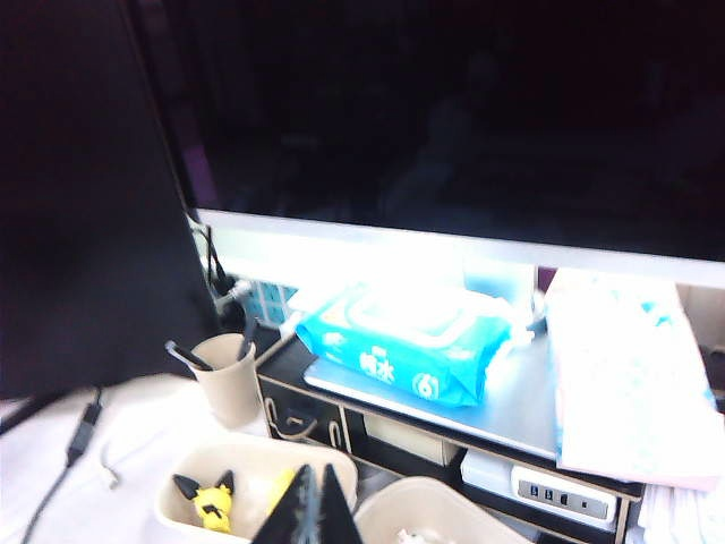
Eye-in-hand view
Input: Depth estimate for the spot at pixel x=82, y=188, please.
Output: About 54.6 cm.
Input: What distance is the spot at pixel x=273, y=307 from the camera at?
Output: About 80.6 cm.
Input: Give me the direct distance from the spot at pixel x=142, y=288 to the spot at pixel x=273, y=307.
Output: About 23.4 cm.
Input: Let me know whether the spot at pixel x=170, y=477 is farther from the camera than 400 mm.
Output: Yes.
